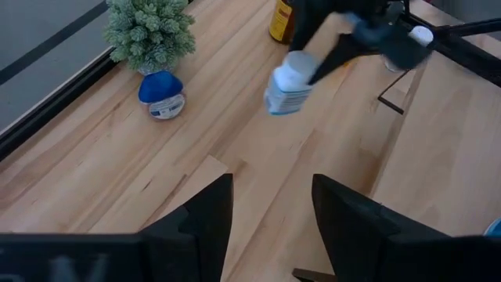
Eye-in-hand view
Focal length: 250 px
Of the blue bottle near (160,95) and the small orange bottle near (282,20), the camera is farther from the small orange bottle.
